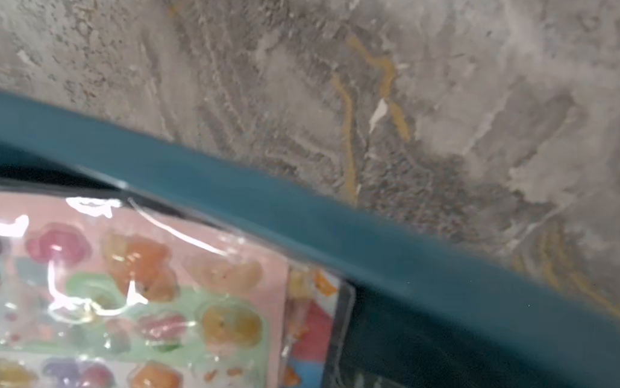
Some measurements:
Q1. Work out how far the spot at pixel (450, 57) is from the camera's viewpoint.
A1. Roughly 10.5 centimeters.

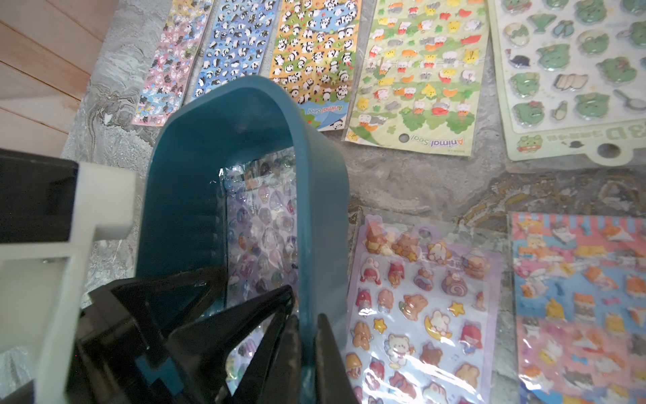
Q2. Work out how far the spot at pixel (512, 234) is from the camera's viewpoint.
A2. Roughly 15.2 centimeters.

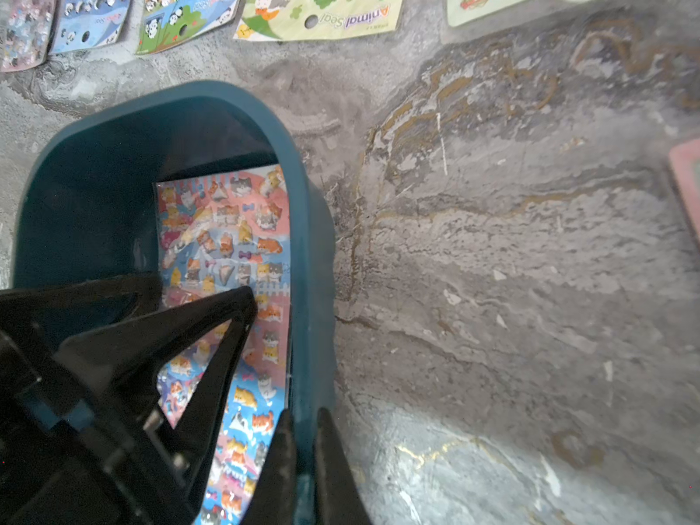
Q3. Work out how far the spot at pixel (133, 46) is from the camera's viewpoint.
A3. Roughly 20.3 centimeters.

